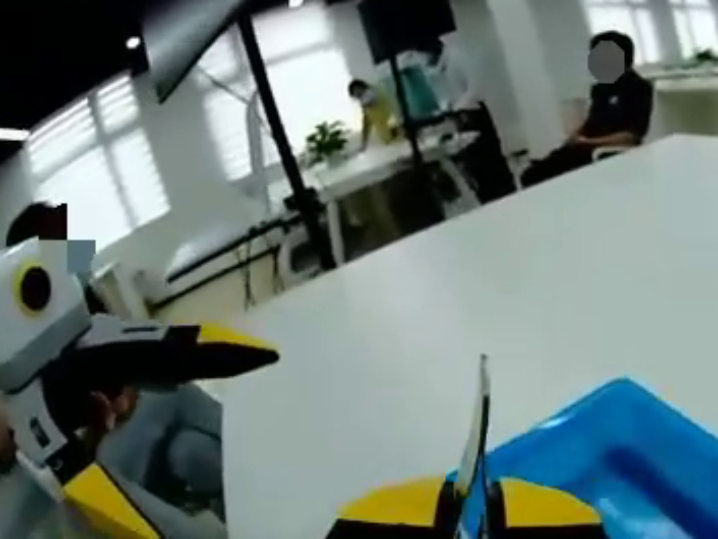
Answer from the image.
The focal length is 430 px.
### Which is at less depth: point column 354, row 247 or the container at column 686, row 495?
The container at column 686, row 495.

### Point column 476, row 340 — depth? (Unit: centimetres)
39.3cm.

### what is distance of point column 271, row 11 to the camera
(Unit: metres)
3.648m.

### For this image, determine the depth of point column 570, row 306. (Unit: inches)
15.0in.

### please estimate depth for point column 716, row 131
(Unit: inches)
94.4in.

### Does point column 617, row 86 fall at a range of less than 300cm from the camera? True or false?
True.

